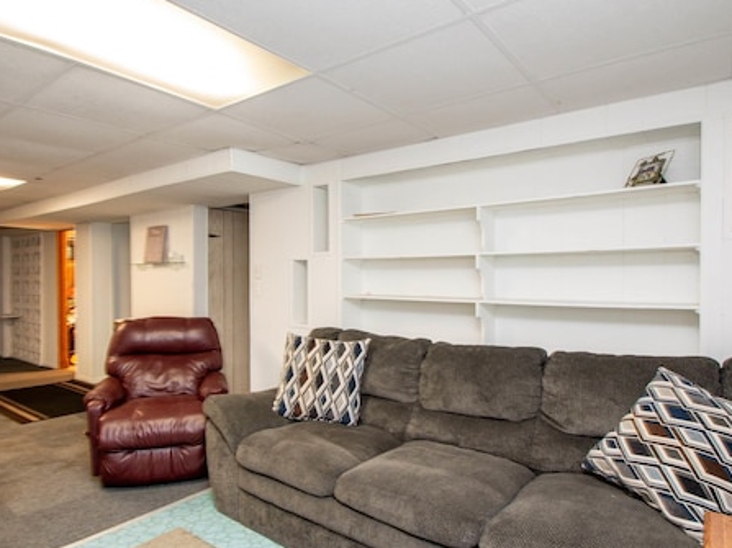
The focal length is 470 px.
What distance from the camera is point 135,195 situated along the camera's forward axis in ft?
14.0

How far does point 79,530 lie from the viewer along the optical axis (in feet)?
8.02

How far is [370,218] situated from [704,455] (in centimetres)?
241

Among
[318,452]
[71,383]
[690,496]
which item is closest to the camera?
[690,496]

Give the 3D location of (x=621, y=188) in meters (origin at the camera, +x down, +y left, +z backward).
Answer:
(-0.45, -1.35, -2.59)

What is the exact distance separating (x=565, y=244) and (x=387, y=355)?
1.28 m

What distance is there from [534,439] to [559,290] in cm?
100

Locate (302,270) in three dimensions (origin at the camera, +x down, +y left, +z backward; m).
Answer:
(-0.03, 0.55, -4.03)

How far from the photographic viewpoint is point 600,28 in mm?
1860

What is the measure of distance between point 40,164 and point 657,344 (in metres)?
4.51

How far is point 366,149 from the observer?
11.3ft

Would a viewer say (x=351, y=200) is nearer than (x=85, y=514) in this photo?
No

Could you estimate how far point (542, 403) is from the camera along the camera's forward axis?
7.88ft

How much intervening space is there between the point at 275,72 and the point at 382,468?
6.32 feet

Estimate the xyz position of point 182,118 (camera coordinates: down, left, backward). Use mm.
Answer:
(-904, 1074, -2741)

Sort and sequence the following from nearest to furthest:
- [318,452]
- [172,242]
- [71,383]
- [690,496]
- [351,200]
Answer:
[690,496] < [318,452] < [351,200] < [172,242] < [71,383]

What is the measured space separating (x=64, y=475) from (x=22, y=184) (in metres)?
2.87

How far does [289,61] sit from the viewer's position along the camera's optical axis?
6.75 ft

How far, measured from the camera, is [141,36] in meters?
2.00

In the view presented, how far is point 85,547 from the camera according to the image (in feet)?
7.50

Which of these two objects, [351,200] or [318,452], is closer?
[318,452]

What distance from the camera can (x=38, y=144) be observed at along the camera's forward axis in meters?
3.18
